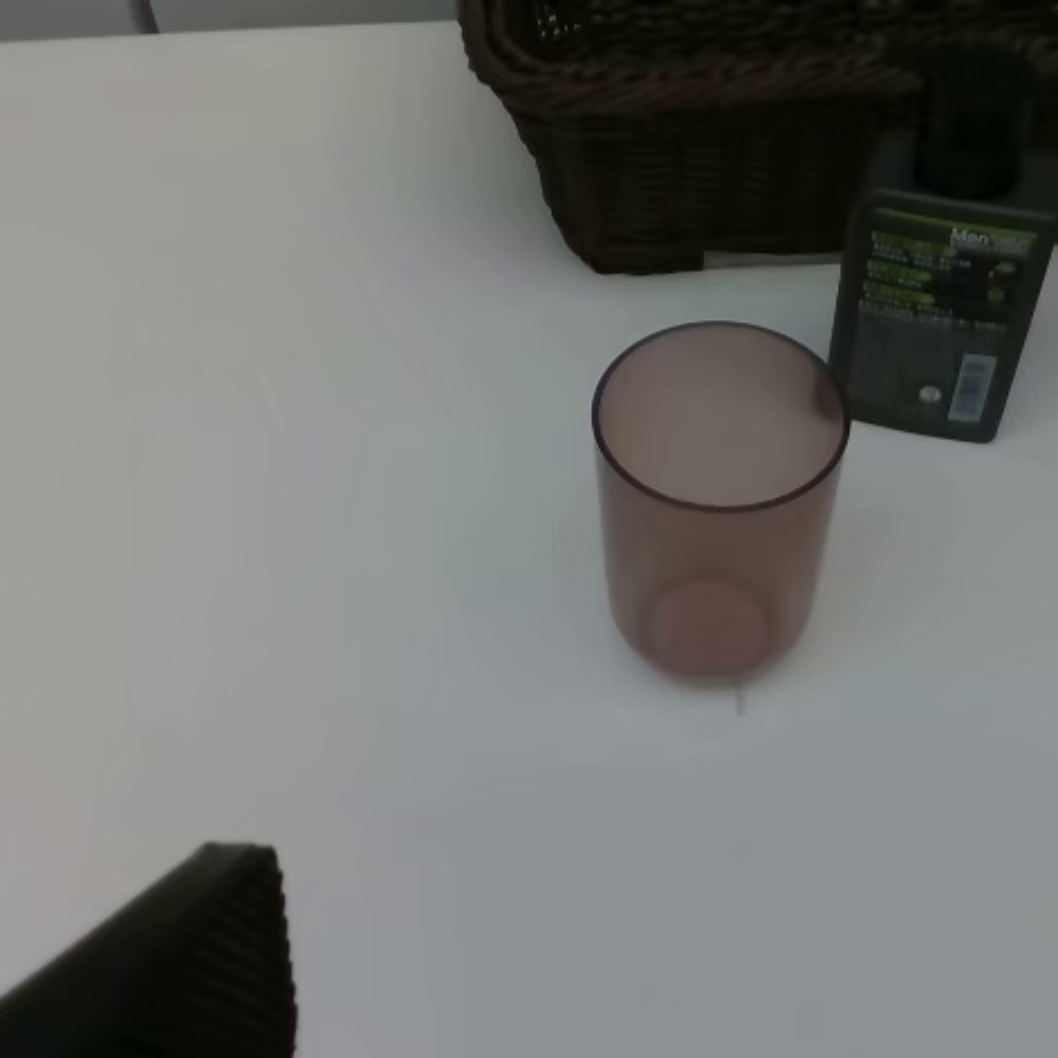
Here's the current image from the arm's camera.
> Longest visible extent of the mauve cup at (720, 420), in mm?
106 mm.
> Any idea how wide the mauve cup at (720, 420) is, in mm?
61 mm.
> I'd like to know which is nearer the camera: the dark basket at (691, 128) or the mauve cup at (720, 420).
The mauve cup.
